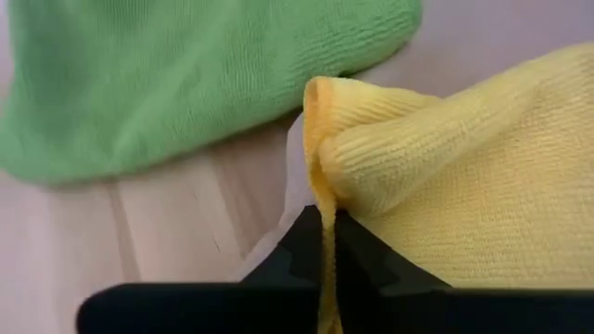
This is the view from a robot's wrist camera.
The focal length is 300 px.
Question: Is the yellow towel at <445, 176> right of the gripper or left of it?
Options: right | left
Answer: right

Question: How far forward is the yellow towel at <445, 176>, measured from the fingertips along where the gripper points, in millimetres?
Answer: 15 millimetres.

